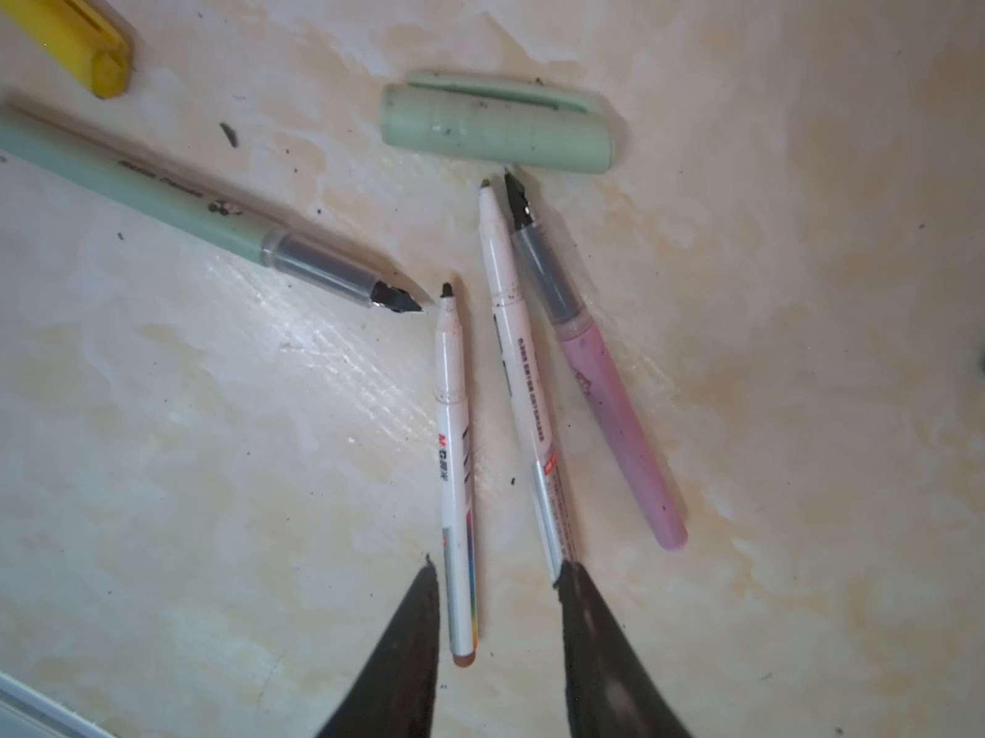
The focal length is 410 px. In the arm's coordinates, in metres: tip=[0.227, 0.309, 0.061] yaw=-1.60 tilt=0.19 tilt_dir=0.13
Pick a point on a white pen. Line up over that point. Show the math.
White pen: at (450, 339)
Spot straight below the gripper: (498, 468)
Gap right in the image: about -0.013 m
Gap up in the image: about 0.045 m
Image right, in the arm's axes = (cos(yaw), sin(yaw)) = (cos(-1.60), sin(-1.60)) = (-0.029, -1.000)
Image up, in the arm's axes = (-sin(yaw), cos(yaw)) = (1.000, -0.029)
Move = gap right * image right + gap up * image up = -0.013 * (-0.029, -1.000) + 0.045 * (1.000, -0.029) = (0.045, 0.012) m
Goal = tip + move = (0.227, 0.309) + (0.045, 0.012) = (0.272, 0.321) m
Distance to move = sqrt(0.045^2 + 0.012^2) = 0.047 m
Lined up already (within 0.02 m)? 0.047 >= 0.02, so no
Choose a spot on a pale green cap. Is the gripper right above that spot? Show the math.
Pale green cap: at (503, 121)
Spot straight below the gripper: (498, 468)
Gap right in the image: about 0.001 m
Gap up in the image: about 0.097 m
Image right, in the arm's axes = (cos(yaw), sin(yaw)) = (cos(-1.60), sin(-1.60)) = (-0.029, -1.000)
Image up, in the arm's axes = (-sin(yaw), cos(yaw)) = (1.000, -0.029)
Move = gap right * image right + gap up * image up = 0.001 * (-0.029, -1.000) + 0.097 * (1.000, -0.029) = (0.097, -0.004) m
Goal = tip + move = (0.227, 0.309) + (0.097, -0.004) = (0.324, 0.305) m
Distance to move = sqrt(0.097^2 + (-0.004)^2) = 0.097 m
Lined up (within 0.02 m)? 0.097 >= 0.02, so no
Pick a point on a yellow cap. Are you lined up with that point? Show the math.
Yellow cap: at (68, 26)
Spot straight below the gripper: (498, 468)
Gap right in the image: about -0.101 m
Gap up in the image: about 0.116 m
Image right, in the arm's axes = (cos(yaw), sin(yaw)) = (cos(-1.60), sin(-1.60)) = (-0.029, -1.000)
Image up, in the arm's axes = (-sin(yaw), cos(yaw)) = (1.000, -0.029)
Move = gap right * image right + gap up * image up = -0.101 * (-0.029, -1.000) + 0.116 * (1.000, -0.029) = (0.119, 0.098) m
Goal = tip + move = (0.227, 0.309) + (0.119, 0.098) = (0.346, 0.407) m
Distance to move = sqrt(0.119^2 + 0.098^2) = 0.154 m
Lined up (within 0.02 m)? 0.154 >= 0.02, so no
